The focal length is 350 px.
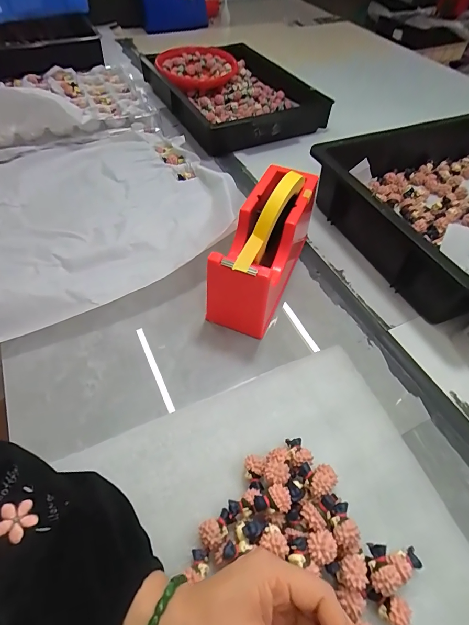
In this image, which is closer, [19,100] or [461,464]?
[461,464]

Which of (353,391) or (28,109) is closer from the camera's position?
(353,391)

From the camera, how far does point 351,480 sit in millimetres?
310

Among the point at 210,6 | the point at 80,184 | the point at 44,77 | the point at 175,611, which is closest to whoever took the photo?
the point at 175,611

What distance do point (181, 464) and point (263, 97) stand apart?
2.618ft

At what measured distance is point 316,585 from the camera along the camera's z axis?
20.0cm

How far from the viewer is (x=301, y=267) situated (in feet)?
1.60

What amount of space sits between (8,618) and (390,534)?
273mm

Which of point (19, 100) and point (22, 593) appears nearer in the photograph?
point (22, 593)

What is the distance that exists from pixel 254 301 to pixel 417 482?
226 millimetres

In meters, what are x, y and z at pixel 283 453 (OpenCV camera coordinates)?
(0.044, 0.125, 0.307)

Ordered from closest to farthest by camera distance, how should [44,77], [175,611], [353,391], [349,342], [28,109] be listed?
[175,611], [353,391], [349,342], [28,109], [44,77]

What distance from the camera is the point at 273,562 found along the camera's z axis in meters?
0.21

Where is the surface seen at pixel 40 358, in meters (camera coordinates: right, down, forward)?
(-0.217, 0.051, 0.386)

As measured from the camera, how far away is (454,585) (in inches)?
10.51

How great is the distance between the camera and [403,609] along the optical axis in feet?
0.80

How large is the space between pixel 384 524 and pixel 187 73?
892 mm

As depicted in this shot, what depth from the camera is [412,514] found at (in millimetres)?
295

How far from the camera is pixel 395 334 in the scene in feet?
1.38

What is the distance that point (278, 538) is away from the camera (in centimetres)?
24.8

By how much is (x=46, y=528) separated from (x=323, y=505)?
200mm

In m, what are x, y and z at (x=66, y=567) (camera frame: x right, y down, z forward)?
(-0.108, 0.165, 0.223)

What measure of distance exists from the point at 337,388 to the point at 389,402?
56 mm
